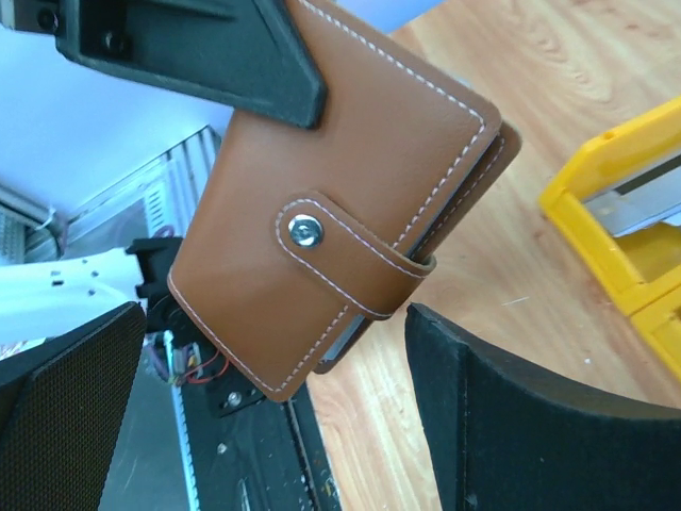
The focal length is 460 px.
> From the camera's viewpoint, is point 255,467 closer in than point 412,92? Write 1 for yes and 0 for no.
0
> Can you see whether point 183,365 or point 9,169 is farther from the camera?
point 9,169
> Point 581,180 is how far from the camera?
398 mm
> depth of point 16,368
82 mm
